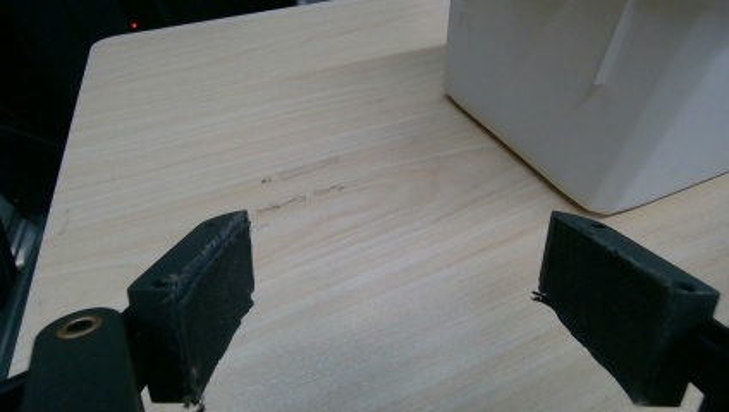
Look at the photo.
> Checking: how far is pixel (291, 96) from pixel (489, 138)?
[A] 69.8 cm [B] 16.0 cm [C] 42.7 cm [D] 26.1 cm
B
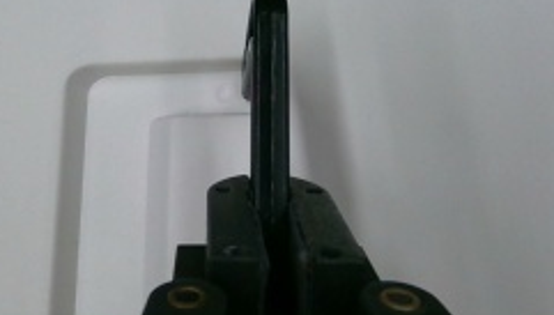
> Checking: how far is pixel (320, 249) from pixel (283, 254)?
1.4 cm
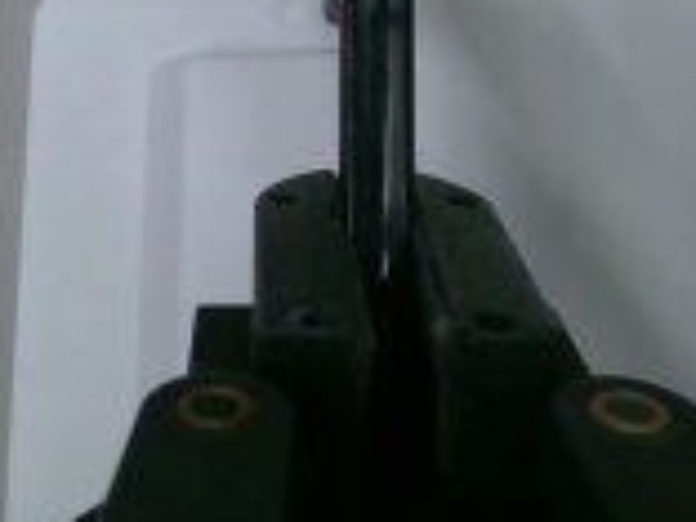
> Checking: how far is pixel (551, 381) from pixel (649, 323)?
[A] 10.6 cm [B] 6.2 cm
A
